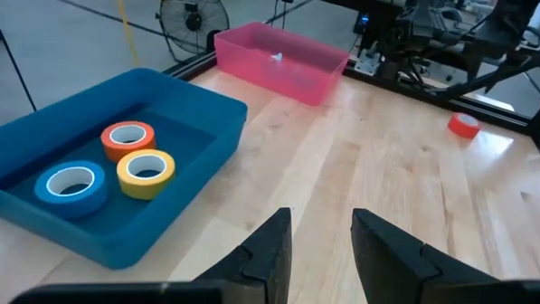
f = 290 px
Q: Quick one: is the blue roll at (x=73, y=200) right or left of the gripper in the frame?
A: left
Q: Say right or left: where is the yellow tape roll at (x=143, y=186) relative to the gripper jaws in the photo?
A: left
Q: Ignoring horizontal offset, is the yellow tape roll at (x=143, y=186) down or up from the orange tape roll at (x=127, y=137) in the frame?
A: down
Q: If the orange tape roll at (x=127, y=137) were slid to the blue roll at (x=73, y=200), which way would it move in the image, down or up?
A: down
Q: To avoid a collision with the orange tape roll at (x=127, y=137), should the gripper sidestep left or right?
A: right
